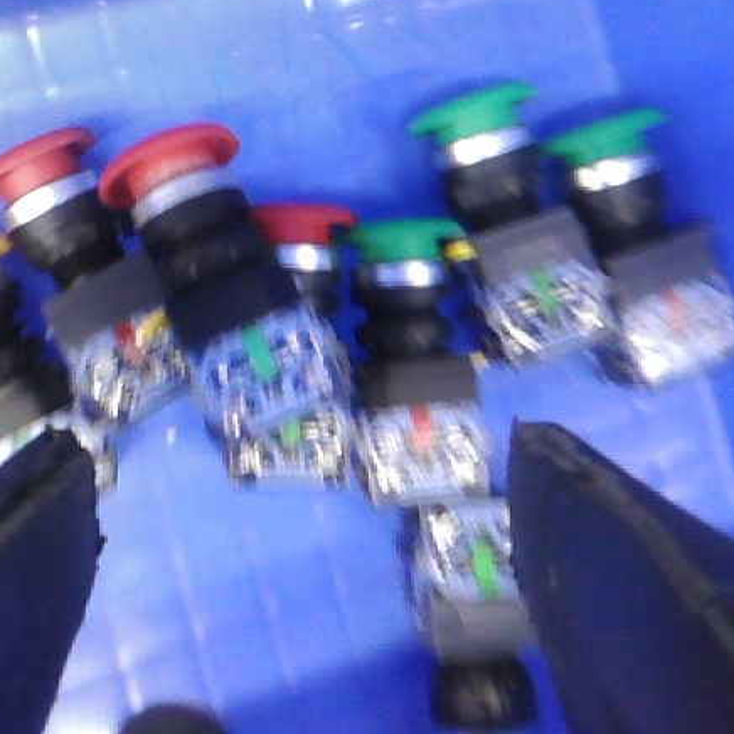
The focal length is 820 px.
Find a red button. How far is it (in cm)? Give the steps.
Pixel: (47, 157)
Opposite edges: (22, 145), (41, 186)
Size in pixels = √((41 − 22)² + (186 − 145)²) = 45 px
Real size ≈ 1.1 cm
Distance from the camera = focal length × real size / size in pixels = 820 × 1.1 / 45 = 20.0 cm
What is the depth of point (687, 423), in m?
0.270
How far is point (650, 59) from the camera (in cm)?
25.6
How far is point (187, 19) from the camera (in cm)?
25.6
